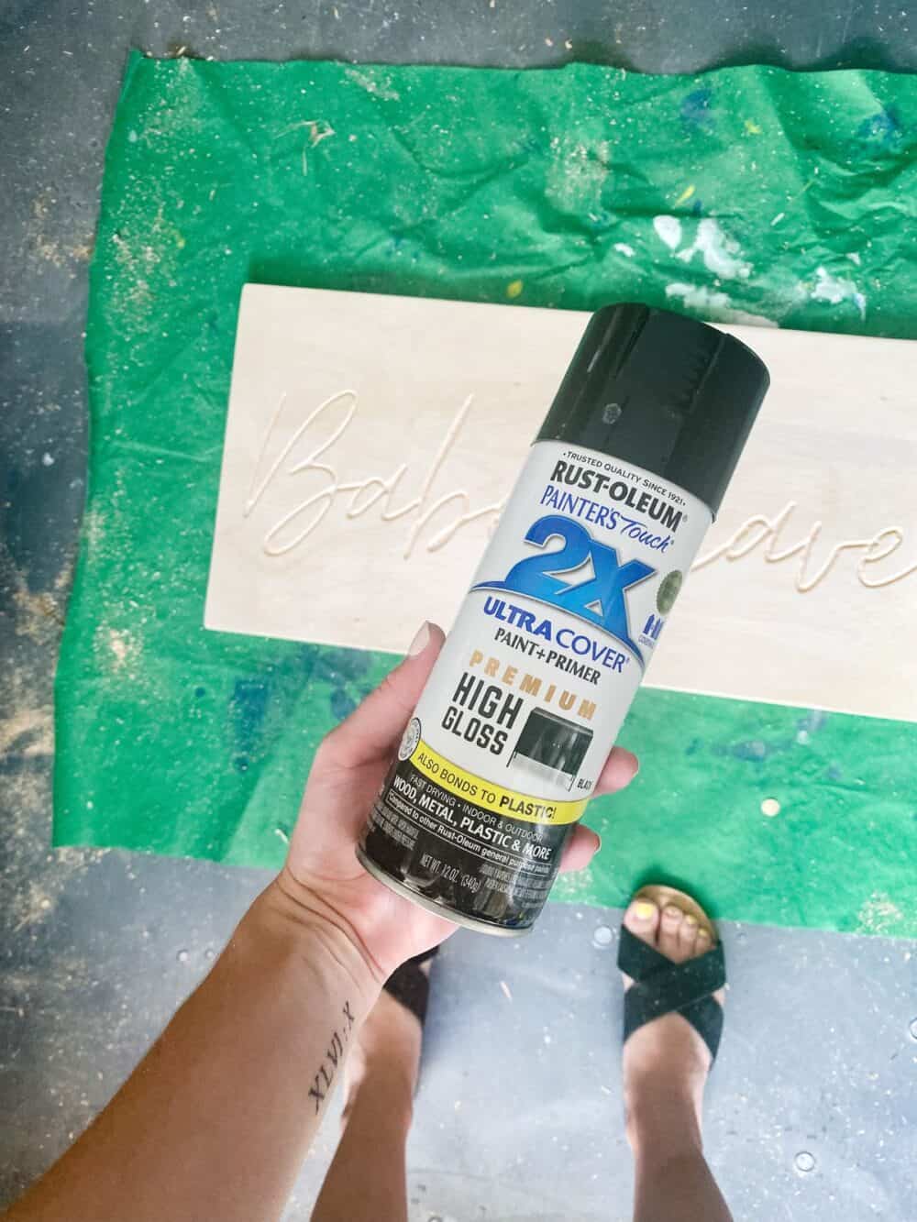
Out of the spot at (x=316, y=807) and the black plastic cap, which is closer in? the black plastic cap
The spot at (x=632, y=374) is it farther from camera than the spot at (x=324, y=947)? no
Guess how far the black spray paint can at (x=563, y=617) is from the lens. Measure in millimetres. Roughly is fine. 332 mm
